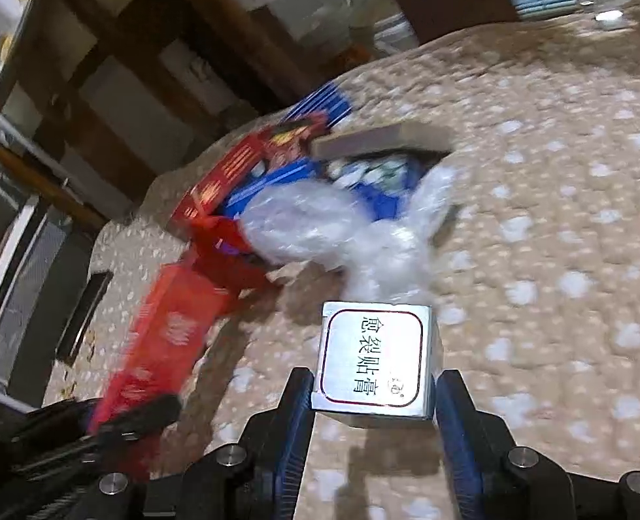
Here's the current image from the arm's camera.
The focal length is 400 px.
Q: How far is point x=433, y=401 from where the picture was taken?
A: Estimated at 10.6 centimeters.
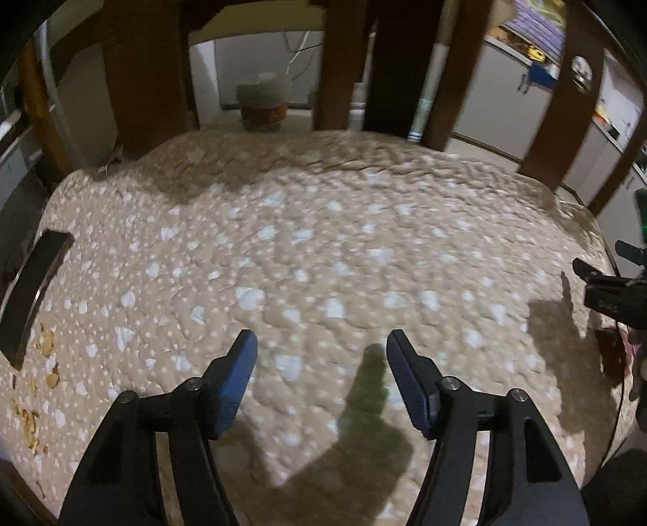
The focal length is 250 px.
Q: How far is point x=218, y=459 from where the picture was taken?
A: Estimated at 9.0 centimeters.
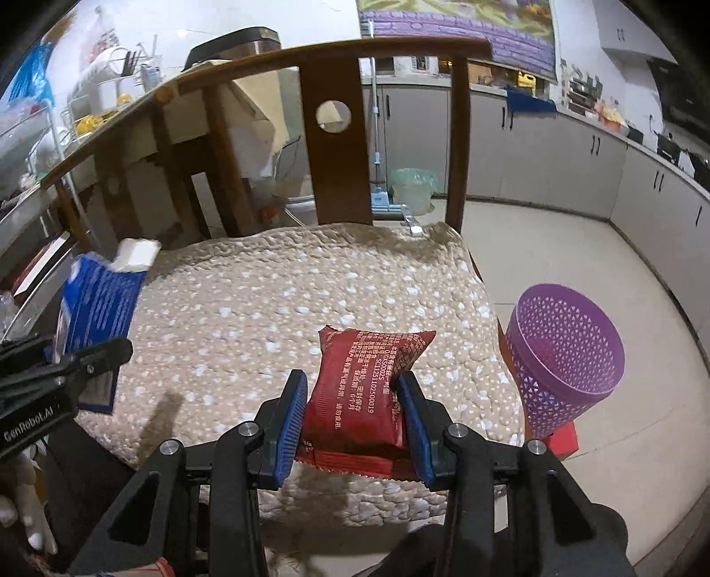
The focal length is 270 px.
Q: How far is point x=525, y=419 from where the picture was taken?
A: Estimated at 20.9 centimeters.
